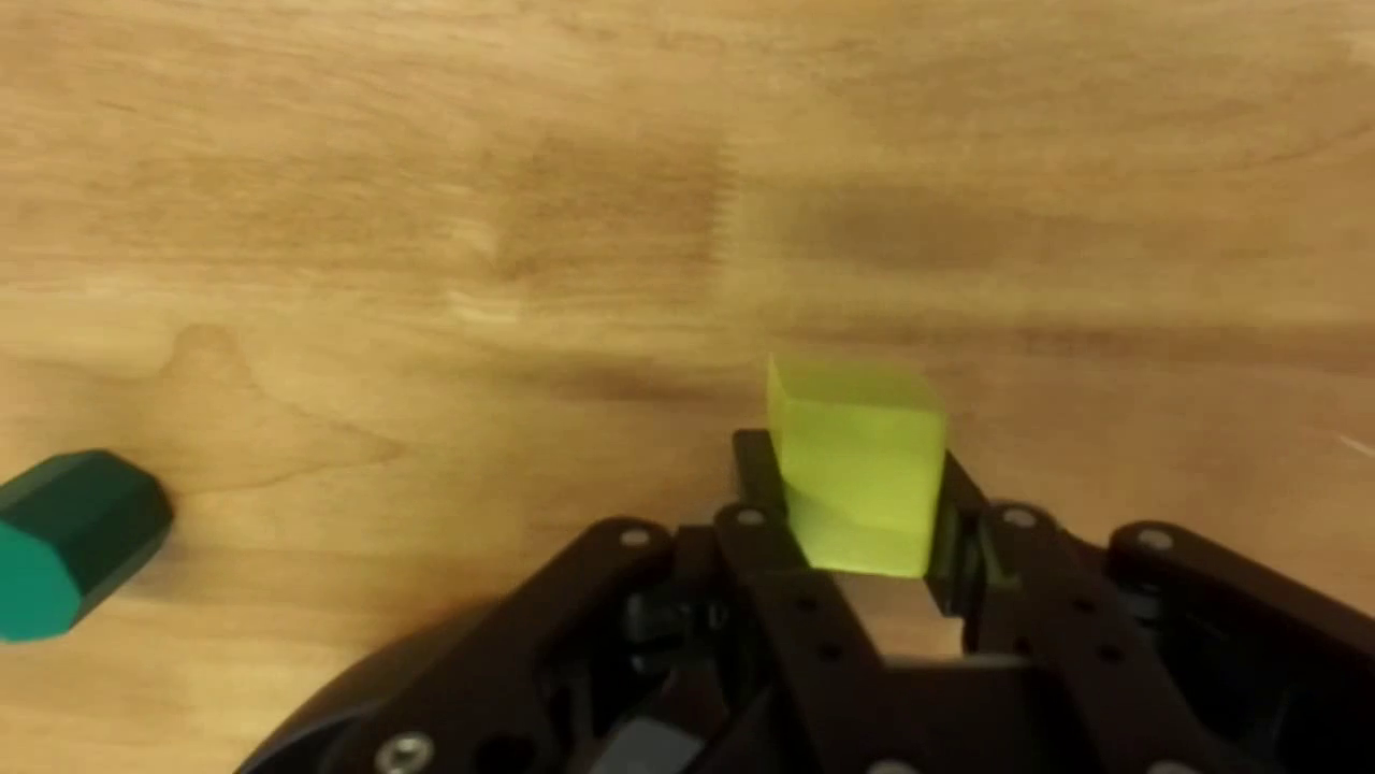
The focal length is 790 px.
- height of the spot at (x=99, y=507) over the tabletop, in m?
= 0.019
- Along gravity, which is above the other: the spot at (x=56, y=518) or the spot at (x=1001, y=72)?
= spot at (x=56, y=518)
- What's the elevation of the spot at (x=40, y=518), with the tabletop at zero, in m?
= 0.031
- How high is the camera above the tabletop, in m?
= 0.201
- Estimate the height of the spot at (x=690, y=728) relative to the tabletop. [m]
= 0.054
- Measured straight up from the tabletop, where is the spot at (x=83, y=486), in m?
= 0.015
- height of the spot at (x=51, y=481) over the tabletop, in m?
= 0.018
